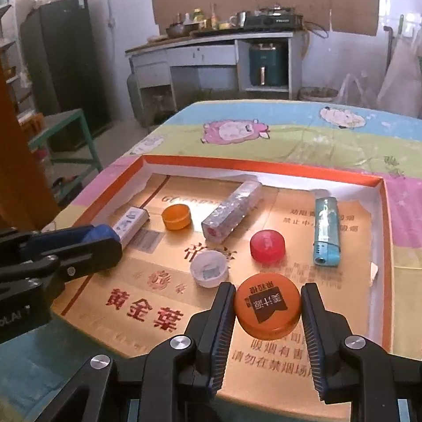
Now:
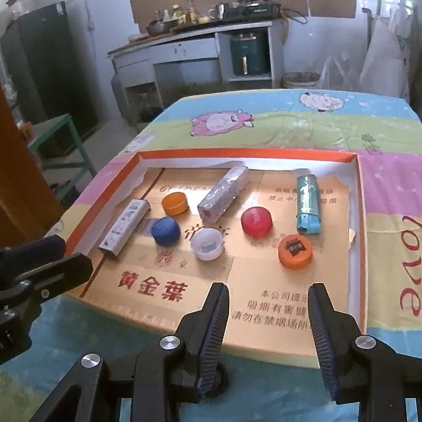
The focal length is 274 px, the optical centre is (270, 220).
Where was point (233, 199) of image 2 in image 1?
[243, 218]
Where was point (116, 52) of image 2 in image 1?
[134, 51]
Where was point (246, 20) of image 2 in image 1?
[267, 30]
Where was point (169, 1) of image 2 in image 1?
[191, 5]
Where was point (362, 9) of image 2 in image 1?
[383, 27]
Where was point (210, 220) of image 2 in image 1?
[214, 240]
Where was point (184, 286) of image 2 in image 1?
[179, 315]
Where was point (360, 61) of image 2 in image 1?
[379, 80]
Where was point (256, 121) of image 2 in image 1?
[272, 132]
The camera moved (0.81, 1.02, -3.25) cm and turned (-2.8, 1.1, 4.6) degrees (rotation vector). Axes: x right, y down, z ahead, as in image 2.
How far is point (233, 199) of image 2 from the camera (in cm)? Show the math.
Same point in image 1: (243, 218)
Lens distortion: small
Corrected for the turn = (243, 218) rotated by (2.8, -1.1, -4.6) degrees = (237, 207)
Disparity in y = 207 − 199 = 8 px, too small to triangulate
Depth ≈ 29.4 cm
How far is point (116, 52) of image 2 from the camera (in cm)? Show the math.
Same point in image 1: (134, 51)
Lens distortion: too large to triangulate
Depth ≈ 141.8 cm
